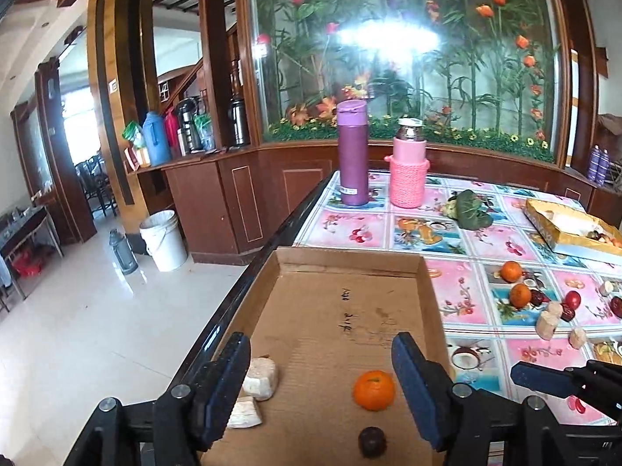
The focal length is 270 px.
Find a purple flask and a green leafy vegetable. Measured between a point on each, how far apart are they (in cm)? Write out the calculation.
Purple flask: at (352, 152), depth ≈ 50.7 cm
Green leafy vegetable: at (470, 209), depth ≈ 45.8 cm
Difference in the image plane ≈ 25.5 cm
Depth difference = 50.7 − 45.8 = 4.9 cm
Total distance = √(difference in the image plane² + depth difference²) = √(25.5² + 4.9²) = 26.0 cm
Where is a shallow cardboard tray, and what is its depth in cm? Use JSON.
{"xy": [336, 259], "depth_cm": 36.8}
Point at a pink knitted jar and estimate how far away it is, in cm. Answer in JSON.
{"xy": [407, 170], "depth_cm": 49.3}
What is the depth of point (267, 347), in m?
0.279
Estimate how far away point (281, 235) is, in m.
0.478
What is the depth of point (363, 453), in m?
0.176
